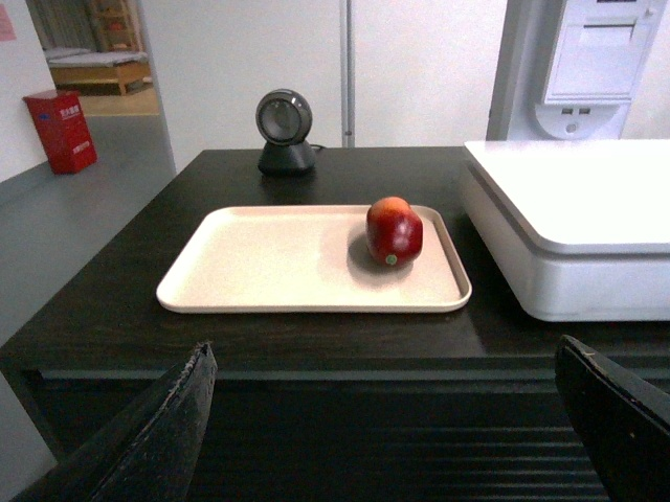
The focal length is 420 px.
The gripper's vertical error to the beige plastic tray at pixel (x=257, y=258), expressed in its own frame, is 7 in down.
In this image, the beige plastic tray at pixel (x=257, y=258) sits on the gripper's left.
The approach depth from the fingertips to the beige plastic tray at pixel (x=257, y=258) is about 13 in.
